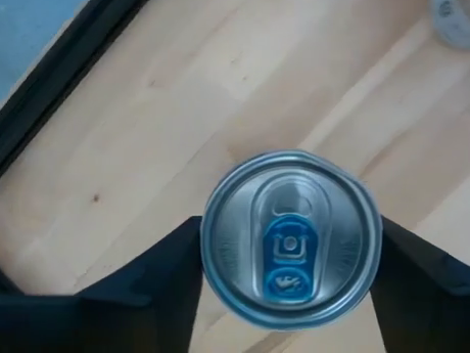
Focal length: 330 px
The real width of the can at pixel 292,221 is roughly 1.8 inches.
